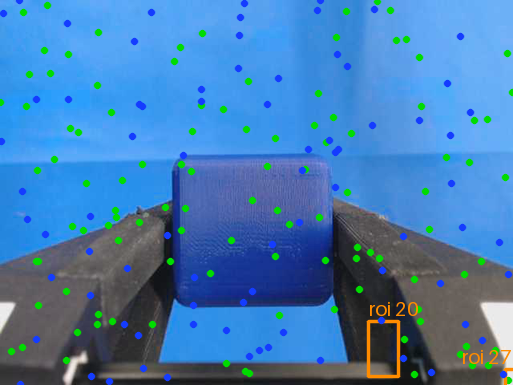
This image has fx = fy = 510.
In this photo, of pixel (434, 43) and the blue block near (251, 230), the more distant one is pixel (434, 43).
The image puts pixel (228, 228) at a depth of 0.135 m.
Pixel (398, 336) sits 0.100 m from the camera.
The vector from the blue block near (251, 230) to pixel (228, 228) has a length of 0.006 m.
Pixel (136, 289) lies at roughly 0.120 m from the camera.
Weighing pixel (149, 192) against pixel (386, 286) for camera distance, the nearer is pixel (386, 286).
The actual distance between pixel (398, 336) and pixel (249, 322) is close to 0.285 m.
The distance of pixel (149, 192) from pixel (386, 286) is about 0.300 m.
